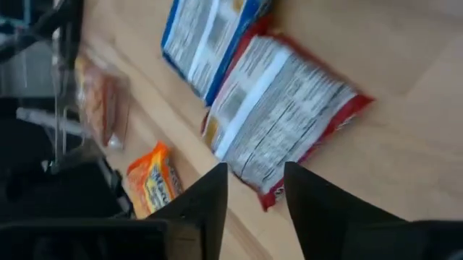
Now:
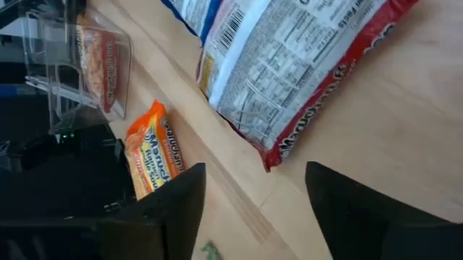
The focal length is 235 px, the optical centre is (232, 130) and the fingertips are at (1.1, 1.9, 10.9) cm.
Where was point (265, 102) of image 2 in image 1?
[264, 162]
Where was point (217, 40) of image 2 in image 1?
[222, 107]
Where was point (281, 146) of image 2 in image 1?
[275, 192]
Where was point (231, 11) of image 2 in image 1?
[234, 89]
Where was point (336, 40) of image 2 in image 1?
[316, 125]
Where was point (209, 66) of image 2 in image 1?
[215, 126]
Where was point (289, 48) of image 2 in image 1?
[281, 125]
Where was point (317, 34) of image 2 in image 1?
[302, 119]
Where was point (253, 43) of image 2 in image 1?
[254, 117]
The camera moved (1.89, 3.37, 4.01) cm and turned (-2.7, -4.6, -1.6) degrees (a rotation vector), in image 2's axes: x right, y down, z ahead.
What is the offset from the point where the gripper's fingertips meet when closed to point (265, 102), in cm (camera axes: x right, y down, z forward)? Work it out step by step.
Match in image 1: (264, 162)
Lens distortion: small
Without the rotation = (264, 162) rotated by (2.7, 4.6, 1.6) degrees = (282, 152)
Parallax in y = 152 − 102 = 50 px
Pixels from centre = 152 − 130 = 22 px
Depth = (focal length × move down − pixels from centre × move ahead) / parallax = (235 × 3.37 − 22 × 4.01) / 50 = (791.95 − 88.22) / 50 = 703.73 / 50 = 14.1 cm
Right of the camera = (x − centre x) × depth / focal length = (265 − 232) × 14.1 / 235 = 2.0 cm
Down from the camera = (y − centre y) × depth / focal length = (102 − 130) × 14.1 / 235 = -1.7 cm
Offset = (right, down, depth) − fingertips = (2.0, -1.7, 14.1) − (1.1, 1.9, 10.9) = (0.9, -3.6, 3.2) cm
Would the fingertips close on that exact spot? no
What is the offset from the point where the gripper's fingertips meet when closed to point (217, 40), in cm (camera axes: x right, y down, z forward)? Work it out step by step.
Match in image 1: (222, 107)
Lens distortion: small
Without the rotation = (222, 107) rotated by (2.7, 4.6, 1.6) degrees = (242, 96)
Parallax in y = 96 − 40 = 56 px
Pixels from centre = 96 − 130 = -34 px
Depth = (focal length × move down − pixels from centre × move ahead) / parallax = (235 × 3.37 − (-34) × 4.01) / 56 = (791.95 − (-136.34)) / 56 = 928.29 / 56 = 16.6 cm
Right of the camera = (x − centre x) × depth / focal length = (217 − 232) × 16.6 / 235 = -1.1 cm
Down from the camera = (y − centre y) × depth / focal length = (40 − 130) × 16.6 / 235 = -6.4 cm
Offset = (right, down, depth) − fingertips = (-1.1, -6.4, 16.6) − (1.1, 1.9, 10.9) = (-2.2, -8.3, 5.7) cm
Would the fingertips close on that exact spot? no
